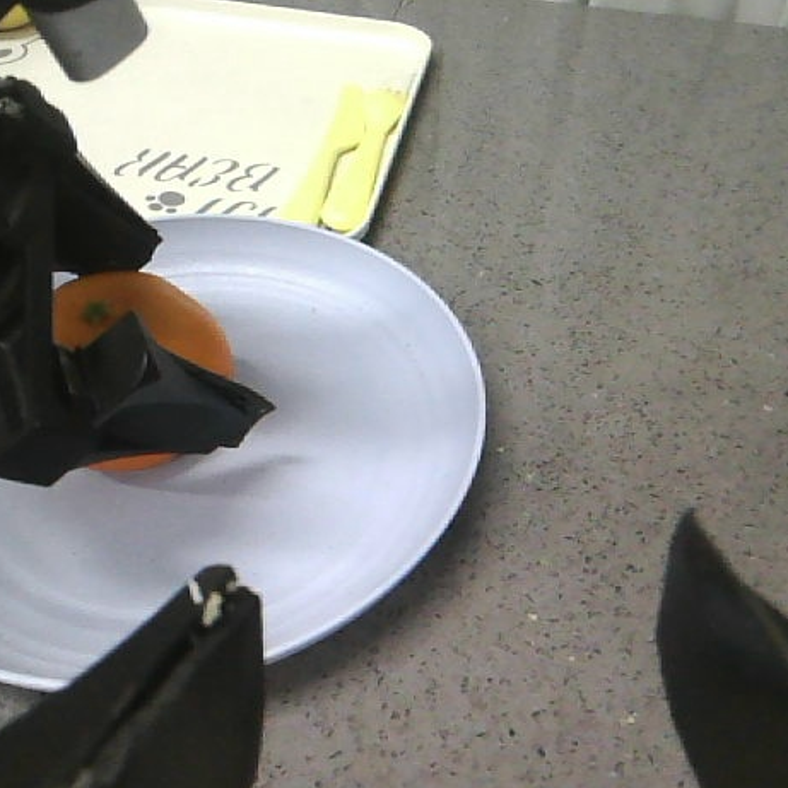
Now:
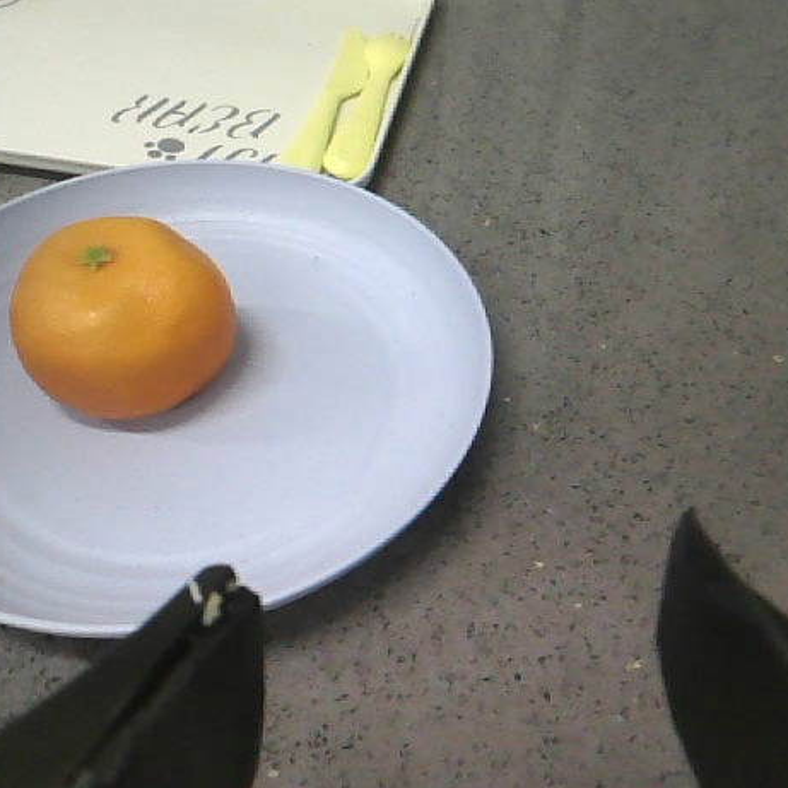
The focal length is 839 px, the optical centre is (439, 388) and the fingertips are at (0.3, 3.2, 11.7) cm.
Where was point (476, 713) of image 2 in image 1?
[470, 770]
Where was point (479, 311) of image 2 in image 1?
[472, 362]
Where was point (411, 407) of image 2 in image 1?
[406, 457]
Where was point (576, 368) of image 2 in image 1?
[569, 418]
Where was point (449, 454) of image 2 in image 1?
[444, 504]
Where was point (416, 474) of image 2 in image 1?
[411, 525]
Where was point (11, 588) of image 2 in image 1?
[7, 644]
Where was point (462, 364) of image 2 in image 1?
[456, 414]
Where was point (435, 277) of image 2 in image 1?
[429, 328]
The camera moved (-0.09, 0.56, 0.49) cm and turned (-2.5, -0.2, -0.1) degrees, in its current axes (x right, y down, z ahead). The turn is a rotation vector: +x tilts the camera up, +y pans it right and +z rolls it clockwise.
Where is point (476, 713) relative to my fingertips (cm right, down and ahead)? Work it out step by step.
Same point in image 1: (470, 770)
Lens distortion: small, but the parallax is too slight for a reliable depth
Depth by eye ≈ 25.2 cm
Right of the camera = (x − centre x) × depth ÷ focal length = (476 − 439) × 25.2 ÷ 839 = 1.1 cm
Down from the camera = (y − centre y) × depth ÷ focal length = (713 − 388) × 25.2 ÷ 839 = 9.8 cm
Offset = (right, down, depth) − fingertips = (1.1, 9.8, 25.2) − (0.3, 3.2, 11.7) = (0.8, 6.6, 13.5) cm
Between the fingers? no
